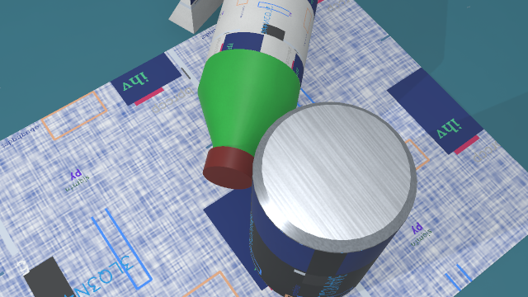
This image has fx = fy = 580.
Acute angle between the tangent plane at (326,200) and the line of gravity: 90°
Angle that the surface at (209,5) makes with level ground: 90°
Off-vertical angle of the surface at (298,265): 0°
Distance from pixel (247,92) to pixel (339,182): 10 cm
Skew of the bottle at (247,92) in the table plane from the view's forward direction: 7°
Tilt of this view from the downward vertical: 27°
